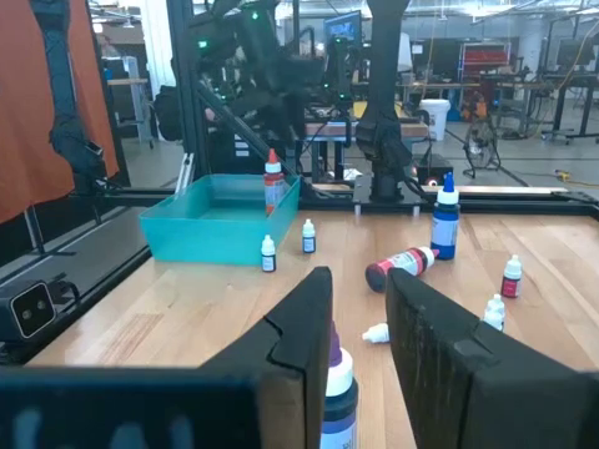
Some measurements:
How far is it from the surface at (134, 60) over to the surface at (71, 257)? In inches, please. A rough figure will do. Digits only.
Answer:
96
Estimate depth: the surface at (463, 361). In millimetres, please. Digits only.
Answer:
61
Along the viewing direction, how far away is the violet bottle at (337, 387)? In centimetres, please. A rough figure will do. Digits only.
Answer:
21
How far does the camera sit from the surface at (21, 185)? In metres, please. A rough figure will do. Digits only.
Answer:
2.21
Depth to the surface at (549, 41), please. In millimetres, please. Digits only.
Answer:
3686
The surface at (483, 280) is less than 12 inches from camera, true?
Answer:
no
